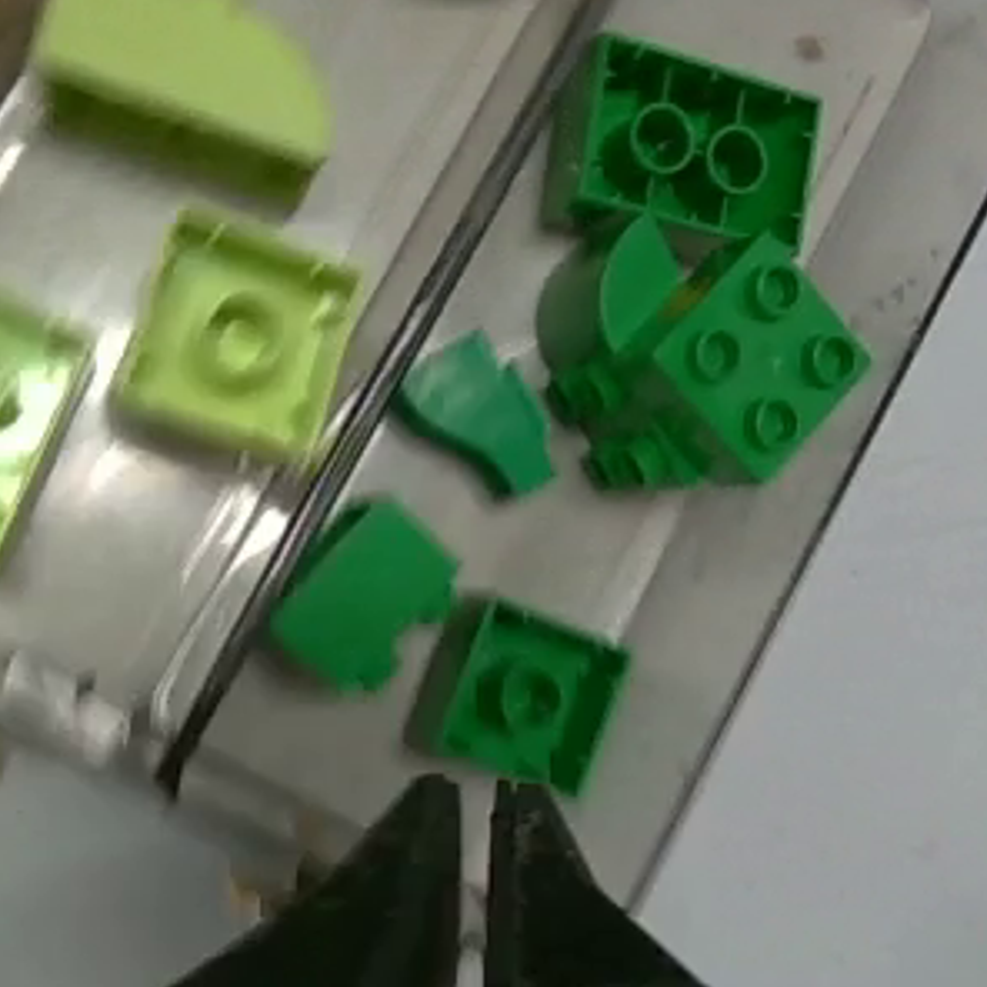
Question: Assuming the square green lego at [235, 351] stays put, should the stray green brick at [518, 698] be carried down or up in the picture to reach it? Return JSON.
Answer: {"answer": "up"}

Question: To get to the square green lego at [235, 351] in this view, which way must the dark green lego at [665, 135] slide, left or right? Return JSON.
Answer: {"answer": "left"}

Question: In the frame, which way do you look from the square green lego at [235, 351] to find the dark green lego at [665, 135]: down or up? Return JSON.
Answer: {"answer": "up"}

Question: If the robot picked up the stray green brick at [518, 698], would it need to carry it left or right to reach the square green lego at [235, 351]? Return JSON.
Answer: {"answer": "left"}

Question: If the gripper fingers can only open to 1.5 centimetres, is the stray green brick at [518, 698] narrow enough to fit between them? Return JSON.
Answer: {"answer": false}

Question: The square green lego at [235, 351] narrower than 5 centimetres? Return JSON.
Answer: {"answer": true}

